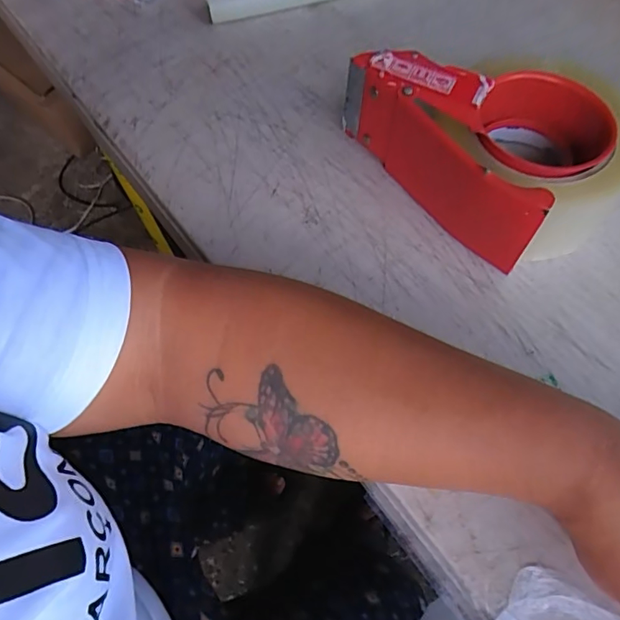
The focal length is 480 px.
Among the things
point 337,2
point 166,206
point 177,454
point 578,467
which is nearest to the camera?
point 578,467

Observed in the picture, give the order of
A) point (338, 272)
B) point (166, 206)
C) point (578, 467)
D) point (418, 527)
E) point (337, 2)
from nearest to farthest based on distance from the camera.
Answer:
point (578, 467)
point (418, 527)
point (338, 272)
point (166, 206)
point (337, 2)

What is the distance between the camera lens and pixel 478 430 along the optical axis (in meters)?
0.191

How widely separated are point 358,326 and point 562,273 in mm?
151

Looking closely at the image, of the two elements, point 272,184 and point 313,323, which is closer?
point 313,323

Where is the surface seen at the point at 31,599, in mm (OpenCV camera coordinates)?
(-95, 98, 158)

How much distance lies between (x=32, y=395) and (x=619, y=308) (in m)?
0.308

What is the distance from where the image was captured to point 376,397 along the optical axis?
20.2 cm

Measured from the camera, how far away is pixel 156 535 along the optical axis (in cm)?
39.0

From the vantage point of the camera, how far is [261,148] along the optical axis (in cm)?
35.0

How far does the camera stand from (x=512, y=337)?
0.908 feet

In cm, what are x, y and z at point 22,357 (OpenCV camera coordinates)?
(-11.0, 1.8, 18.4)

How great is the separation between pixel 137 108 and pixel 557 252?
31.5 cm

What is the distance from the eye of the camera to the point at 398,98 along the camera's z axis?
288mm

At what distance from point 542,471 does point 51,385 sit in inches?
7.93

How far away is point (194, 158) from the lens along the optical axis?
0.351 meters

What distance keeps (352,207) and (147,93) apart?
191 mm

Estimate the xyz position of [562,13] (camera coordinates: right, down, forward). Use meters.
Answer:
(0.197, -0.230, 0.390)

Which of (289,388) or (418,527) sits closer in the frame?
(289,388)

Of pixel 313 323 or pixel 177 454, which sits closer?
pixel 313 323

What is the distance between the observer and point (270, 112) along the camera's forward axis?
0.366 metres

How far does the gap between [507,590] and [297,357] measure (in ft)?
0.484

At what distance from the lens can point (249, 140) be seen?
0.354 metres
